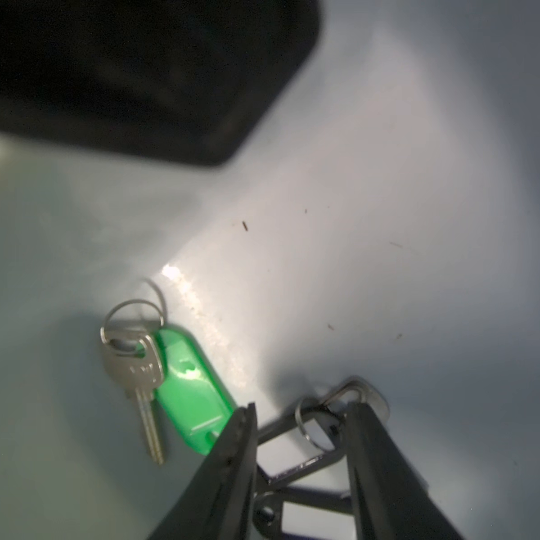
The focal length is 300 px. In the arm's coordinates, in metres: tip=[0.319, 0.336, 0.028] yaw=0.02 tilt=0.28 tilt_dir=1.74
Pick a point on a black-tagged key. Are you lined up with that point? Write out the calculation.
Black-tagged key: pixel (303, 466)
Spot straight below the gripper: (309, 414)
Offset right in the picture ≈ -0.001 m
Offset up in the picture ≈ -0.020 m
Picture right, in the arm's axes = (cos(yaw), sin(yaw)) = (cos(0.02), sin(0.02)) = (1.000, 0.020)
Picture up, in the arm's axes = (-sin(yaw), cos(yaw)) = (-0.020, 1.000)
Move = offset right × picture right + offset up × picture up = -0.001 × (1.000, 0.020) + (-0.020) × (-0.020, 1.000) = (-0.001, -0.020) m
Target = tip + move = (0.319, 0.336) + (-0.001, -0.020) = (0.318, 0.316) m
Length of the move = √((-0.001)² + (-0.020)²) = 0.02002 m
Lined up (within 0.02 m)? 0.02002 ≥ 0.02, so no
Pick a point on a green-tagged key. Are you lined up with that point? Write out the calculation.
Green-tagged key: pixel (191, 392)
Spot straight below the gripper: (309, 414)
Offset right in the picture ≈ -0.041 m
Offset up in the picture ≈ 0.008 m
Picture right, in the arm's axes = (cos(yaw), sin(yaw)) = (cos(0.02), sin(0.02)) = (1.000, 0.020)
Picture up, in the arm's axes = (-sin(yaw), cos(yaw)) = (-0.020, 1.000)
Move = offset right × picture right + offset up × picture up = -0.041 × (1.000, 0.020) + 0.008 × (-0.020, 1.000) = (-0.041, 0.007) m
Target = tip + move = (0.319, 0.336) + (-0.041, 0.007) = (0.278, 0.343) m
Length of the move = √((-0.041)² + 0.007²) = 0.042 m
Lined up (within 0.02 m)? 0.042 ≥ 0.02, so no
